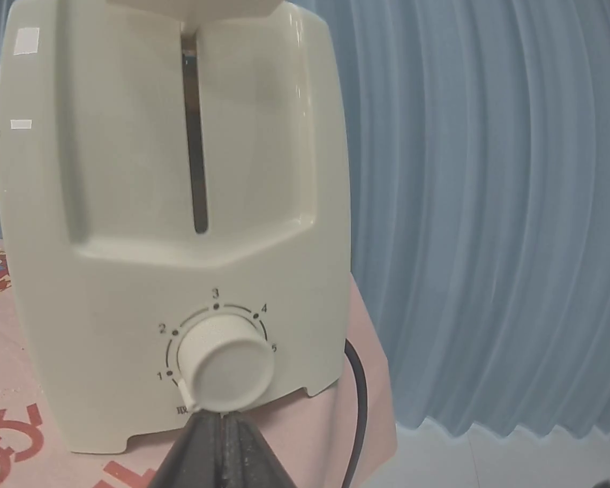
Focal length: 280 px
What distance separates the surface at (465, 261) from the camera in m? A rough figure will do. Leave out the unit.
0.79
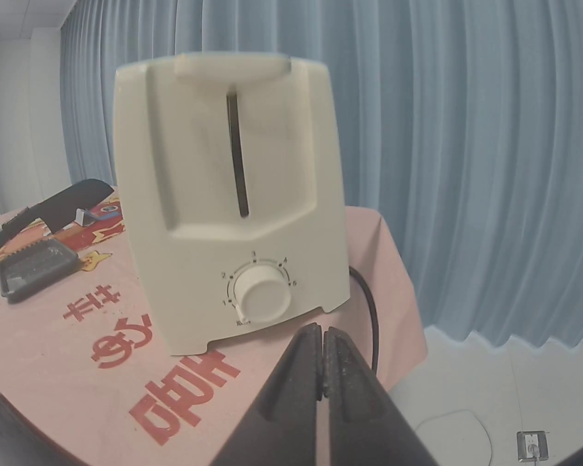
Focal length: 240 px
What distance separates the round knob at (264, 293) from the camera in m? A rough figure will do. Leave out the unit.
0.12
